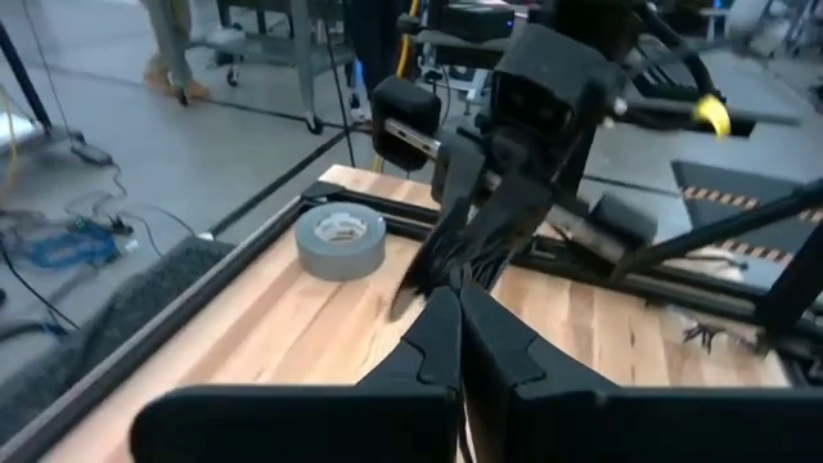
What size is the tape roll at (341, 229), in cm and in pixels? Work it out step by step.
Actual size ≈ 12.3 cm
Edge pixels: (297, 242), (383, 242)
Apparent size = 383 - 297 = 86 px
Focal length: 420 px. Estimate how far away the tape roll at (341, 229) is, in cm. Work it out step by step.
Depth = focal length × actual size / apparent size = 420 × 12.3 / 86 = 60.1 cm
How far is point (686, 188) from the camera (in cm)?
244.8
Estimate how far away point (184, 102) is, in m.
3.039
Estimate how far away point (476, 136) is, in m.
0.249
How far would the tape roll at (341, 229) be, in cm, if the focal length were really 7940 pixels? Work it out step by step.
Depth = focal length × actual size / apparent size = 7940 × 12.3 / 86 = 1135.6 cm
